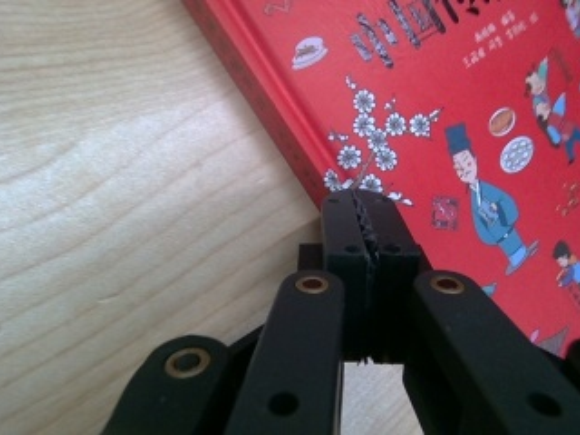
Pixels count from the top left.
camera-to-surface at (296, 283) distance - 70 mm
further back: the surface at (566, 187) or the surface at (472, 396) - the surface at (566, 187)
farther of the surface at (501, 245) and the surface at (272, 55) - the surface at (501, 245)
the surface at (323, 178) depth estimate - 97 mm
